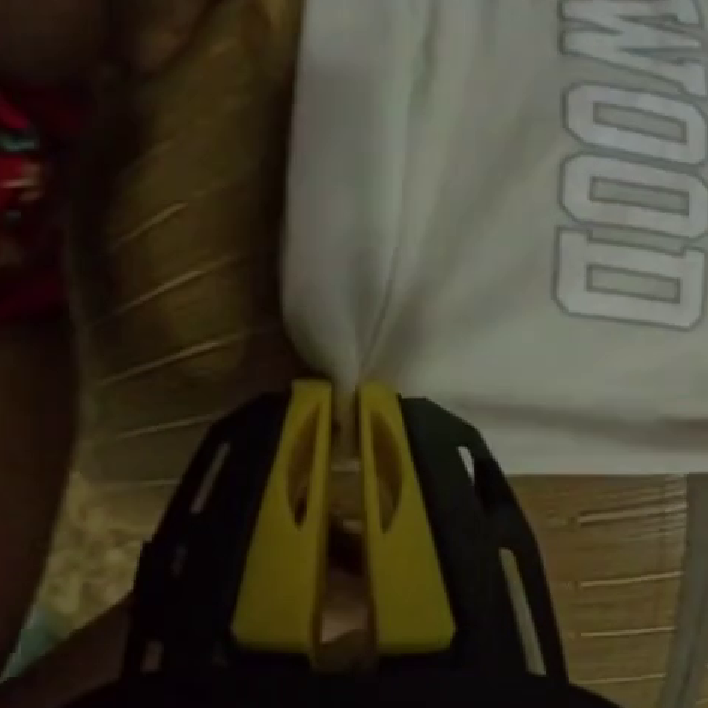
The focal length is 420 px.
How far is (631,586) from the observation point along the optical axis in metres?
0.184

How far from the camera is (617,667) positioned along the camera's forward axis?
0.621ft

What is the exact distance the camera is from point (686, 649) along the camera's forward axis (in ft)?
0.565

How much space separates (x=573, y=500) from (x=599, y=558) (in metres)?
0.042

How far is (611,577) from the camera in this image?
188mm

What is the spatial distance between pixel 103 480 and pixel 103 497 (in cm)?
1.9

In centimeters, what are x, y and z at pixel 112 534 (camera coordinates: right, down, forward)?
(-22.5, 16.0, 32.5)

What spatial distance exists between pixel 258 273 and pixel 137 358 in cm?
11.6

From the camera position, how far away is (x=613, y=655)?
7.47 inches

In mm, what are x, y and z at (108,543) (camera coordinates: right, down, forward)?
(-236, 173, 331)

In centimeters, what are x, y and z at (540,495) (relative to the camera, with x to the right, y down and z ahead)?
(9.8, 7.2, 19.8)

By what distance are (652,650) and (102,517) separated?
0.450 metres

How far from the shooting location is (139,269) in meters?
0.253

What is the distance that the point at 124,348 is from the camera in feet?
0.887

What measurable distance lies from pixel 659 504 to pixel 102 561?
18.46 inches

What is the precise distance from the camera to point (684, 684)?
0.172 m

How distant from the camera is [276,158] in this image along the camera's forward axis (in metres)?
0.209

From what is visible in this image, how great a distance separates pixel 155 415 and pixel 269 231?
0.152 m
